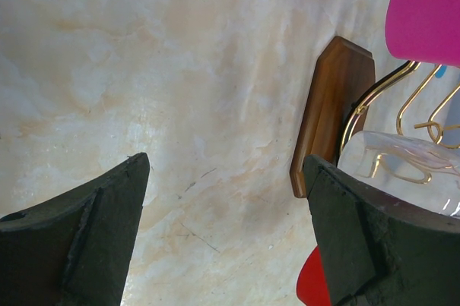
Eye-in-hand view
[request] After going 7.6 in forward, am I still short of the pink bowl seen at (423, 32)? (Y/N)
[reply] N
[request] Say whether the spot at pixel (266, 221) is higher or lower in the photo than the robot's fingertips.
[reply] lower
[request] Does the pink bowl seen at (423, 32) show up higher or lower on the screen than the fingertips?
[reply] higher
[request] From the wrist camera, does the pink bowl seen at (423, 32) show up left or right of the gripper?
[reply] right
